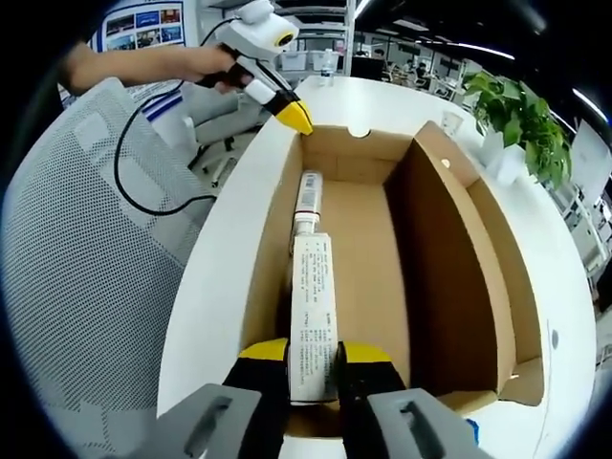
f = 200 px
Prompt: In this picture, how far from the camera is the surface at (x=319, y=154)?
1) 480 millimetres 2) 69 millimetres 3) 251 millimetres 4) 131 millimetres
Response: 3

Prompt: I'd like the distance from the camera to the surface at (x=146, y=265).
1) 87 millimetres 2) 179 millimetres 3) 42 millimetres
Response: 2

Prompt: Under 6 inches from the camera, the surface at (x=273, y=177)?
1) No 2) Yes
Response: 1

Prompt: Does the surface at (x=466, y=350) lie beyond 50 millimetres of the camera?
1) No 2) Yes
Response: 2

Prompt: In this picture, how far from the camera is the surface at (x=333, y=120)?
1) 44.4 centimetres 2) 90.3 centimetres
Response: 1

